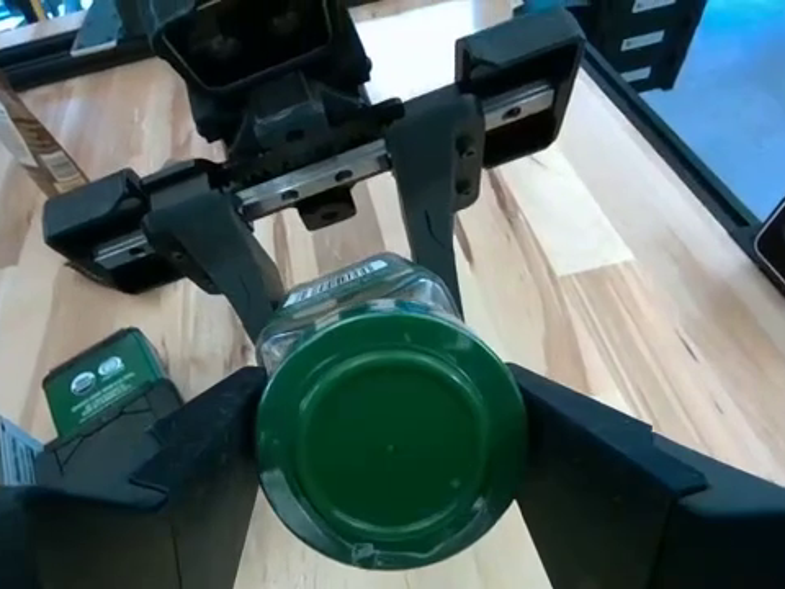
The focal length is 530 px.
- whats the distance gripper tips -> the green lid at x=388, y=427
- approx. 2.5 cm
